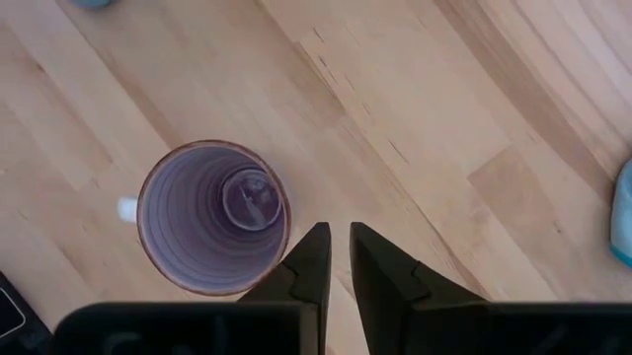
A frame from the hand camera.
With respect to the gripper, is the light blue cup at (622, 207) located on the left or on the right?
Right
With respect to the gripper, is the mug at (209, 210) located on the left or on the right?
Left
With respect to the gripper, is the handle located on the left or on the right?
Left
What forward advance puts the fingertips level with the light blue cup at (622, 207) in m?
0.137 metres
How far forward until the jaws are level with the mug at (209, 210) in m?
0.127 metres
